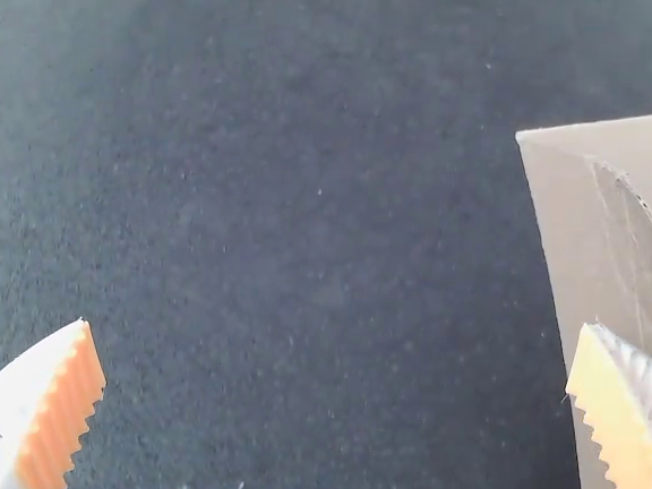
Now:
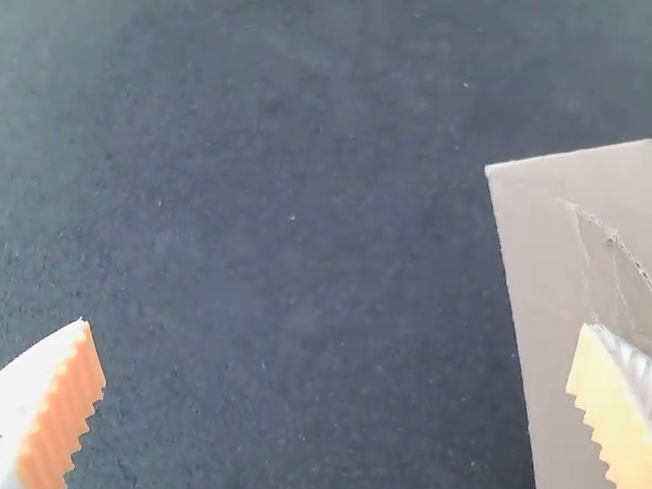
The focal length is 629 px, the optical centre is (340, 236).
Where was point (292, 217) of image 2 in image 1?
[319, 192]
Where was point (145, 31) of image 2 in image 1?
[166, 7]
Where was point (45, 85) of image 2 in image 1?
[63, 59]
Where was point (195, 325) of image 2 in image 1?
[220, 299]
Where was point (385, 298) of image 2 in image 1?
[414, 273]
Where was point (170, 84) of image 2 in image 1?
[192, 59]
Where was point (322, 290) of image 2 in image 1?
[350, 264]
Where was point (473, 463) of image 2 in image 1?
[504, 444]
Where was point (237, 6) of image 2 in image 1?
out of view
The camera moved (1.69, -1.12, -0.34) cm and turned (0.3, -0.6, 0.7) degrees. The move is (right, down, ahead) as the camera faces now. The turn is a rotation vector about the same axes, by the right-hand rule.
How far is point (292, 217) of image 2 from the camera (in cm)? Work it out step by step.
Match in image 1: (319, 192)
Lens distortion: small
Without the rotation = (319, 192) rotated by (-0.3, 0.6, -0.7) degrees = (325, 196)
Parallax in x = 325 - 292 = 33 px
Pixels from centre = 325 - 340 = -15 px
Depth = (focal length * move right - pixels from centre * move ahead) / parallax = (629 * 1.69 - (-15) * (-0.34)) / 33 = (1063.01 - 5.1) / 33 = 1057.91 / 33 = 32.1 cm
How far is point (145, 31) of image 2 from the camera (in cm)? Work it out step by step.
Match in image 1: (166, 7)
Lens distortion: too large to triangulate
Depth by eye: about 38.4 cm
